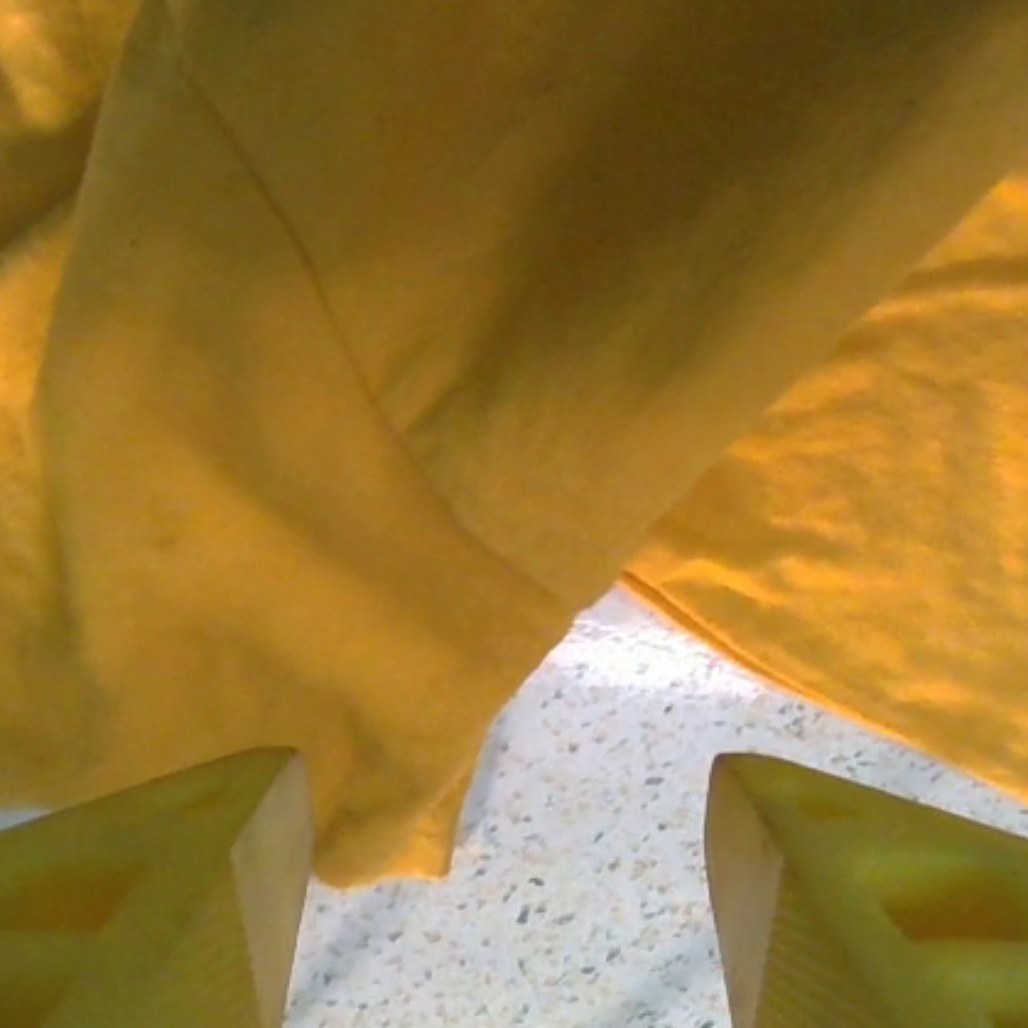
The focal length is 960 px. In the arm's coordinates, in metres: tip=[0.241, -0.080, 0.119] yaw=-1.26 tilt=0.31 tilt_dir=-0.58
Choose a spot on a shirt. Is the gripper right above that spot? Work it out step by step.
Shirt: pixel (445, 356)
Spot straight below the gripper: (384, 492)
Error right in the image ≈ 0.012 m
Error up in the image ≈ 0.027 m
Image right, in the arm's axes = (cos(yaw), sin(yaw)) = (cos(-1.26), sin(-1.26)) = (0.306, -0.952)
Image up, in the arm's axes = (-sin(yaw), cos(yaw)) = (0.952, 0.306)
Move = error right × image right + error up × image up = 0.012 × (0.306, -0.952) + 0.027 × (0.952, 0.306) = (0.029, -0.003) m
Target = tip + move = (0.241, -0.080) + (0.029, -0.003) = (0.270, -0.083) m
Length of the move = √(0.029² + (-0.003)²) = 0.029 m
Lined up (within 0.02 m)? 0.029 ≥ 0.02, so no
